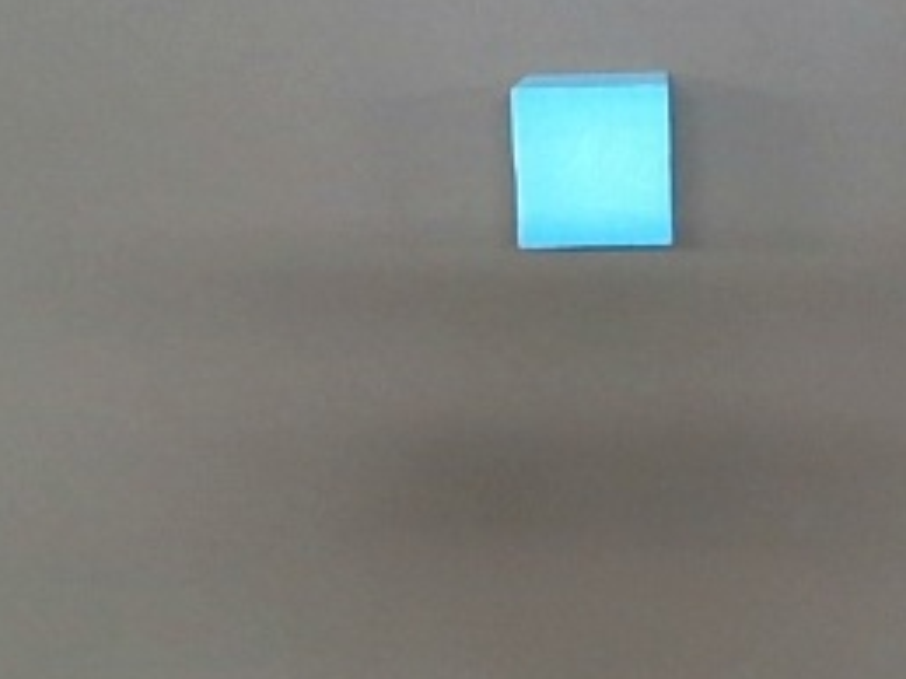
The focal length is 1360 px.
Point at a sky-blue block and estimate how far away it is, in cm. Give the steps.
Position in the image: (589, 131)
Edges: (592, 75), (592, 246)
Span in pixels = 246 - 75 = 171 px
Physical span ≈ 6.8 cm
Distance = focal length * physical span / span in pixels = 1360 * 6.8 / 171 = 54.1 cm
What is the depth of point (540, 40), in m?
0.552
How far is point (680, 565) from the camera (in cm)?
59.2
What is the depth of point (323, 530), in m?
0.597
